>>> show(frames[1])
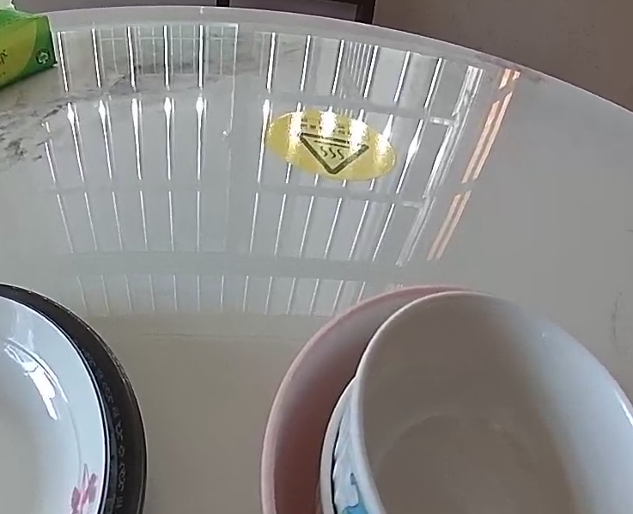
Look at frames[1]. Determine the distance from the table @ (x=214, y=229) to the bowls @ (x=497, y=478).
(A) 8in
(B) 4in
A

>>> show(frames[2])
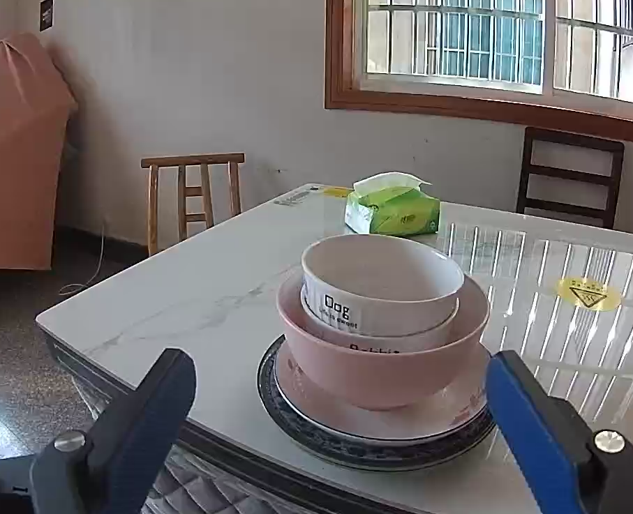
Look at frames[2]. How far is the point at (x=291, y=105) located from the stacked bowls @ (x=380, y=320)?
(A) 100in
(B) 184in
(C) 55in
C

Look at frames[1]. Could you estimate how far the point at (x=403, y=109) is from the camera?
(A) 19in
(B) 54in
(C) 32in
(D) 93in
A

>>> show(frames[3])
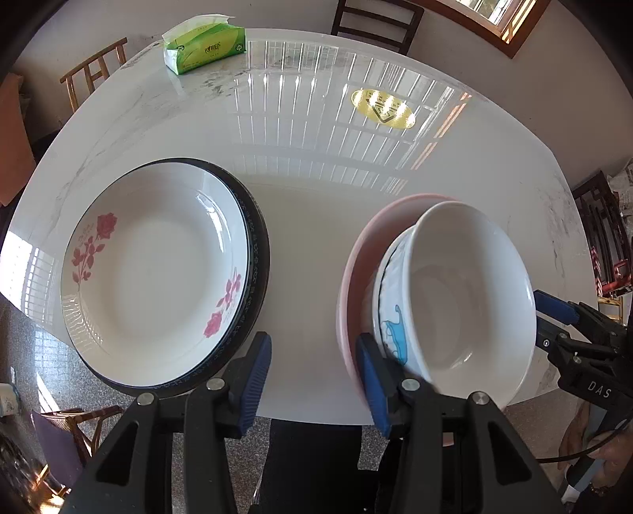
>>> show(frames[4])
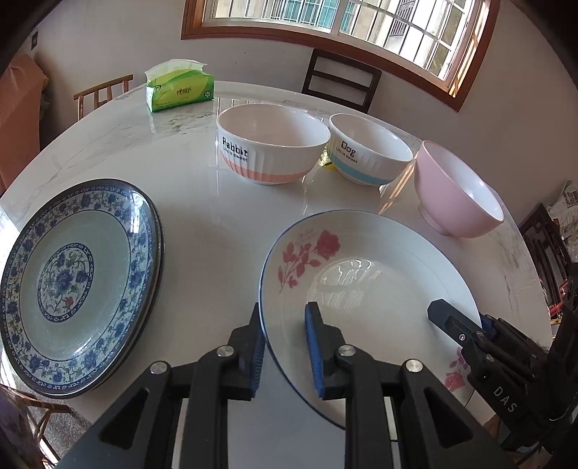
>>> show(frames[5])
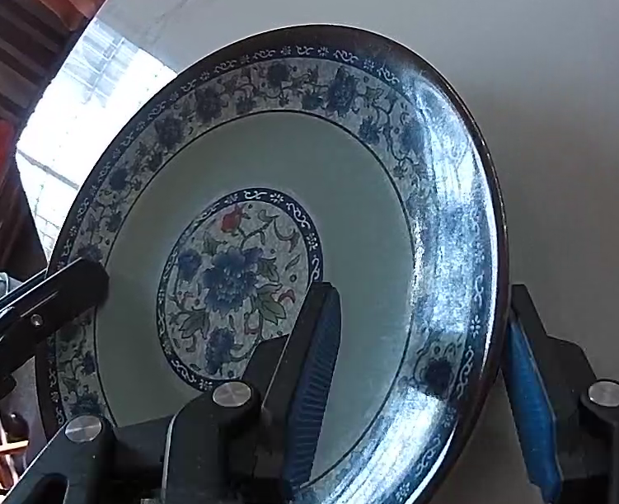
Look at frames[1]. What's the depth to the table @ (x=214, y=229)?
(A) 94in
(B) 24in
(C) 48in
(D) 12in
D

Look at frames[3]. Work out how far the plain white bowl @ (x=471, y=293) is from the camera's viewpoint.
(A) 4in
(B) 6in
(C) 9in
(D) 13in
B

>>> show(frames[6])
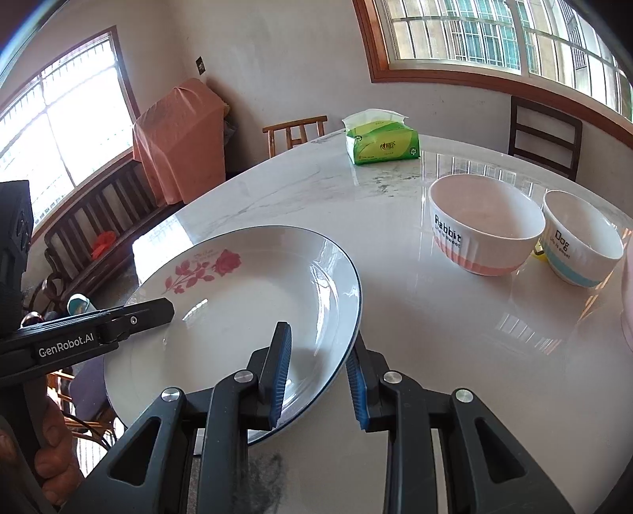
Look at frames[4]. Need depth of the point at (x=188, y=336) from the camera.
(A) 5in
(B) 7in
A

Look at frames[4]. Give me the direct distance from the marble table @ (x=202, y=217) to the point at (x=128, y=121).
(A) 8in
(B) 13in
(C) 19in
B

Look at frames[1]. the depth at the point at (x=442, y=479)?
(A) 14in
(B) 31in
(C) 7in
C

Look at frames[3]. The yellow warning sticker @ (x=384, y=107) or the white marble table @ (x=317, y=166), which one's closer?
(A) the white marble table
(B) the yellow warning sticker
A

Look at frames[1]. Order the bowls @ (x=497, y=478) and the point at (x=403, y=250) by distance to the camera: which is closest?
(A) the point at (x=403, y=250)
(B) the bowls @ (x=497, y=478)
B

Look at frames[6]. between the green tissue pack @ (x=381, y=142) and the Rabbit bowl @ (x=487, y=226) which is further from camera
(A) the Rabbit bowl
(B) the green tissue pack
B

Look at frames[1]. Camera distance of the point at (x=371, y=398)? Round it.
6in

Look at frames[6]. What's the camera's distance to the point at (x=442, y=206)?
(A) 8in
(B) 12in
A

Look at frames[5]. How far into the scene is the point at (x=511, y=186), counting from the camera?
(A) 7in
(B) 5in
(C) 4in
B

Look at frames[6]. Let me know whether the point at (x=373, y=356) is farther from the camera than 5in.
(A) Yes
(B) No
B

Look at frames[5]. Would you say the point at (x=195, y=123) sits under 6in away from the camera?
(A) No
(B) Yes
A

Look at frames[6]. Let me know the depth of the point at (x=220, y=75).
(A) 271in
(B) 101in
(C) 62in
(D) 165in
C

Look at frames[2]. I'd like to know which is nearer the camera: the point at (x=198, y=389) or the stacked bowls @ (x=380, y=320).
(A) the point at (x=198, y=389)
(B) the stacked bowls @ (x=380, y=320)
B

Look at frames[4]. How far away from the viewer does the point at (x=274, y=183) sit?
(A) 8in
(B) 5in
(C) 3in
A

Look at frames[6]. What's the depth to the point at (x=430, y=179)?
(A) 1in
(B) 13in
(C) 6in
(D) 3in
B

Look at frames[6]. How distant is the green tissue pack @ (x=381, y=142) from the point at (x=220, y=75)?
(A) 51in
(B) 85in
B

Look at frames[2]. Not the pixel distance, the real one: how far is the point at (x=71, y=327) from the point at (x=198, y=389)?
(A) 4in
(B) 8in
B

